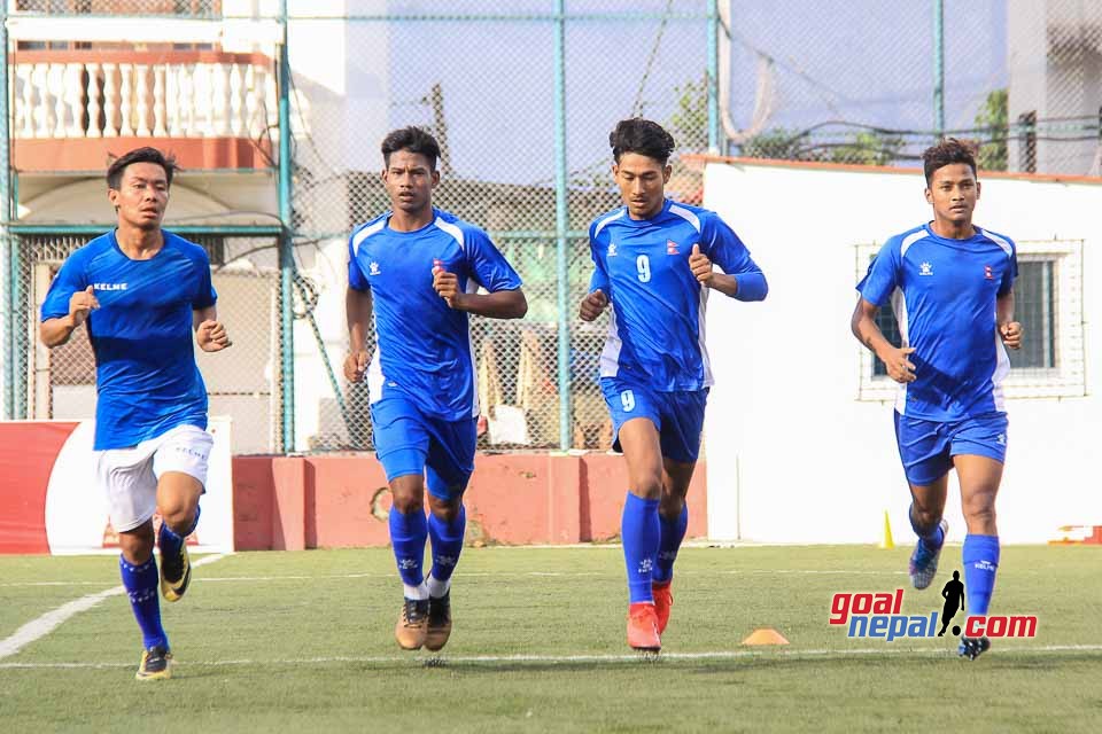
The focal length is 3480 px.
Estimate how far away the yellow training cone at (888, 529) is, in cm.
3100.0
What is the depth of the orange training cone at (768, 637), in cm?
1614.1
